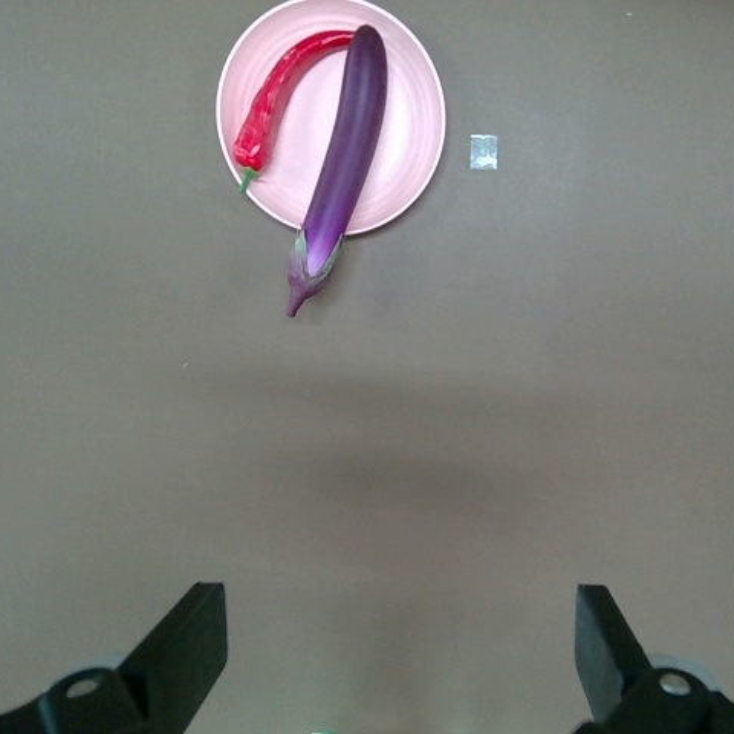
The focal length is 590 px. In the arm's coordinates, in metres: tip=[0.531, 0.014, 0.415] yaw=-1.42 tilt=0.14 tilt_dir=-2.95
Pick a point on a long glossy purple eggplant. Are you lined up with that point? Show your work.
Long glossy purple eggplant: pixel (360, 118)
Going straight down, the gripper lands at: (426, 341)
Offset right in the picture ≈ -0.050 m
Offset up in the picture ≈ 0.197 m
Picture right, in the arm's axes = (cos(yaw), sin(yaw)) = (cos(-1.42), sin(-1.42)) = (0.150, -0.989)
Picture up, in the arm's axes = (-sin(yaw), cos(yaw)) = (0.989, 0.150)
Move = offset right * picture right + offset up * picture up = -0.050 * (0.150, -0.989) + 0.197 * (0.989, 0.150) = (0.187, 0.079) m
New position = tip + move = (0.531, 0.014) + (0.187, 0.079) = (0.718, 0.093) m
Length of the move = sqrt(0.187^2 + 0.079^2) = 0.203 m
Lined up (within 0.02 m)? 0.203 >= 0.02, so no
